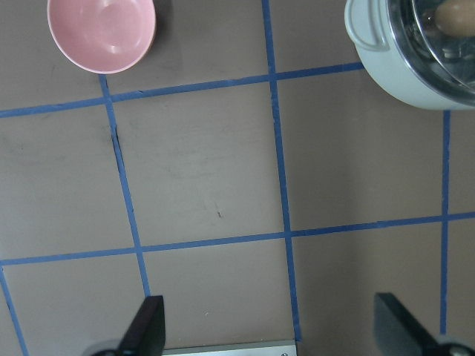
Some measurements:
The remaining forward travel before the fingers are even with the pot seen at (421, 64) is 20.8 cm.
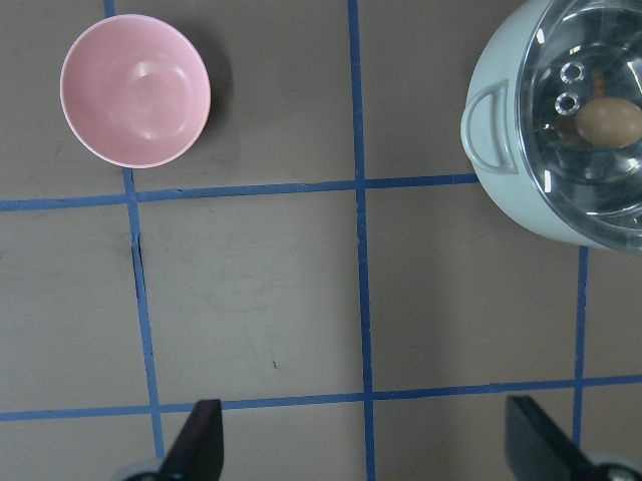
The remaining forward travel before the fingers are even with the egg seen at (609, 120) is 27.2 cm.
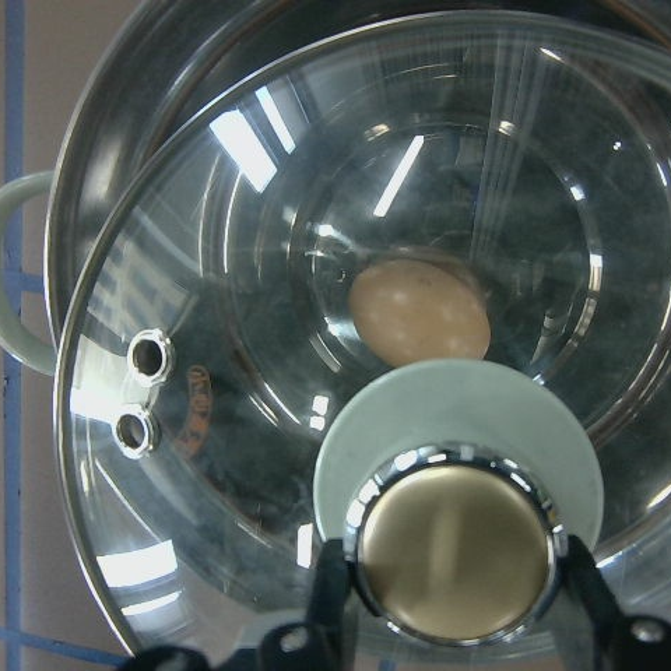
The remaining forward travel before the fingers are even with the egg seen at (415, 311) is 10.3 cm.
